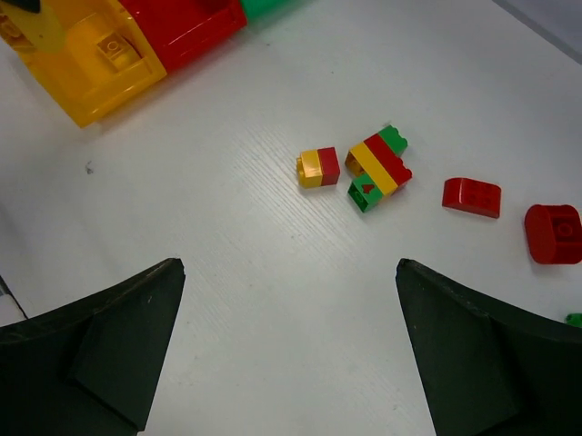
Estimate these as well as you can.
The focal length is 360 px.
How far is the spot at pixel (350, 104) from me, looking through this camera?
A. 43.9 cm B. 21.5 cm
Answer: A
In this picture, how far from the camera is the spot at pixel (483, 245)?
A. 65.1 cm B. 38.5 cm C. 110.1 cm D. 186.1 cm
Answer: B
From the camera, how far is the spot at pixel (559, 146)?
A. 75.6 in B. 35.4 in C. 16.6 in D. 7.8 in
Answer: C
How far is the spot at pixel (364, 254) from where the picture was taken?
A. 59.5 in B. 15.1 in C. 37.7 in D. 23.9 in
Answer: B
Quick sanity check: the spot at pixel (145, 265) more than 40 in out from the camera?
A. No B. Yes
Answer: A
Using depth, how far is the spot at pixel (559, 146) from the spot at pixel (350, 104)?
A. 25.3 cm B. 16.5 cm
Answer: A
